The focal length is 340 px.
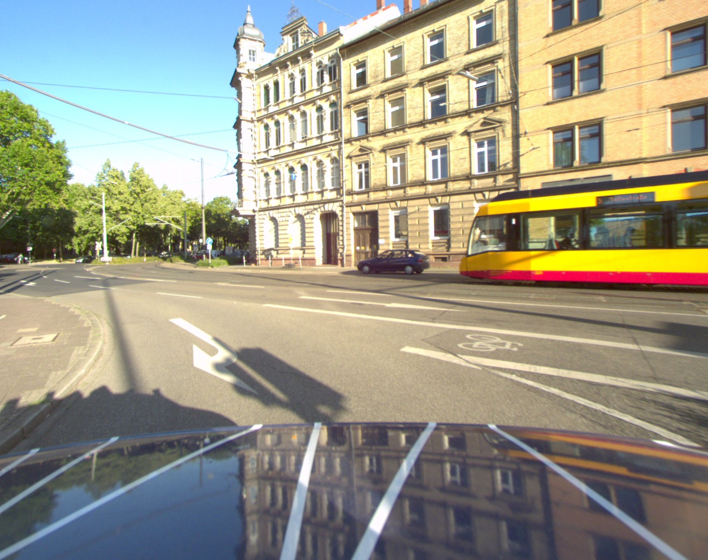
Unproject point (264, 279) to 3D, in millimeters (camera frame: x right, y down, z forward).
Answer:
(-4847, -38, 17554)

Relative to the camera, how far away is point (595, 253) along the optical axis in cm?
1085

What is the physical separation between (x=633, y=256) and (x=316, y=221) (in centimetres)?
1911

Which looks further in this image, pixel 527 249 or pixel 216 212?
pixel 216 212

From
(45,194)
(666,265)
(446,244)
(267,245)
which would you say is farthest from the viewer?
(45,194)

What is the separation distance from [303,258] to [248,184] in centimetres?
875

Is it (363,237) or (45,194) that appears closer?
(363,237)

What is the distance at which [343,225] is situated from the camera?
2447 centimetres

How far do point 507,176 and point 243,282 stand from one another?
1515cm

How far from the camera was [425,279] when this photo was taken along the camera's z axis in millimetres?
16344

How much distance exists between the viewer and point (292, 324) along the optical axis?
24.1 ft

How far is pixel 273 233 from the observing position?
28.3m

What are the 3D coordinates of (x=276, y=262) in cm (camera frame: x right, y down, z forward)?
(-672, -147, 2806)

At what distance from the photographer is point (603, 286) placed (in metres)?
11.2

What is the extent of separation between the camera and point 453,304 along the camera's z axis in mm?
9269

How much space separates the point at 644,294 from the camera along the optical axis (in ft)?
35.6

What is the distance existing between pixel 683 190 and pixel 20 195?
2404 inches

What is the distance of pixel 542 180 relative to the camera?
715 inches

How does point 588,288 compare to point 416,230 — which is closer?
point 588,288

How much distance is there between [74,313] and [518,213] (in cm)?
1387

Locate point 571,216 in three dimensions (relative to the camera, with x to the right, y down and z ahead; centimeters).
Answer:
(775, -236, 1307)

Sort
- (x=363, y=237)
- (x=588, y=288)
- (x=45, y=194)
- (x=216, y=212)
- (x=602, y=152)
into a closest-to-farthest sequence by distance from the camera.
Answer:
(x=588, y=288)
(x=602, y=152)
(x=363, y=237)
(x=45, y=194)
(x=216, y=212)

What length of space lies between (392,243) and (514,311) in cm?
1485
